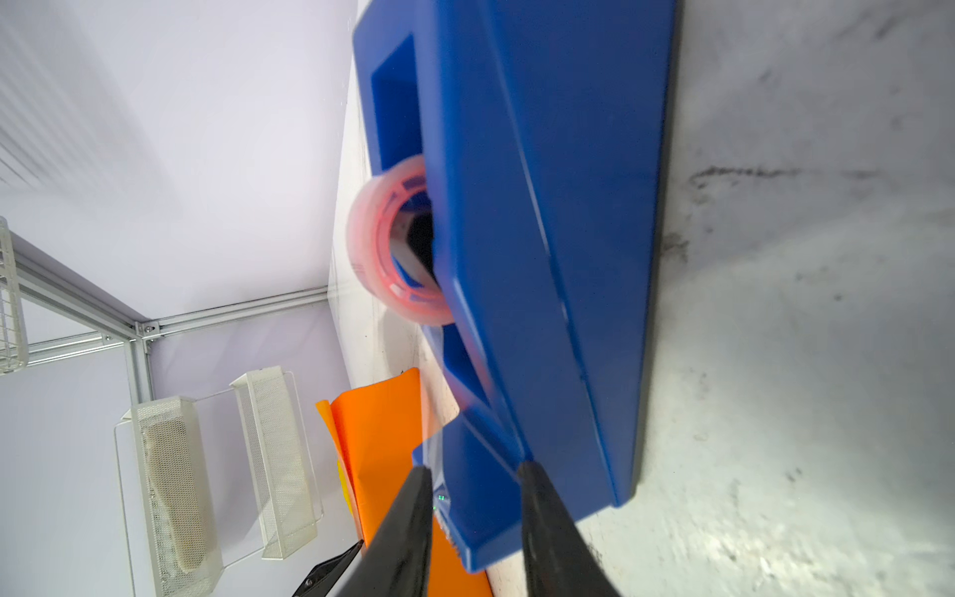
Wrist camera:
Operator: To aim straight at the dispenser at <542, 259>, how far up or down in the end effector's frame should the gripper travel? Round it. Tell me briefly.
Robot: Roughly 2 in up.
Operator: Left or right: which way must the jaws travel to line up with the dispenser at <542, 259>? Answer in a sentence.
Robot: I'd say right.
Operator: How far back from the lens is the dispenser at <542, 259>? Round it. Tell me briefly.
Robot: Close to 3 in.
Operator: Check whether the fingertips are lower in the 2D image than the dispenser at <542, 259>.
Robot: Yes.
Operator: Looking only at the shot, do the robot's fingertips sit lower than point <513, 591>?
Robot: No.
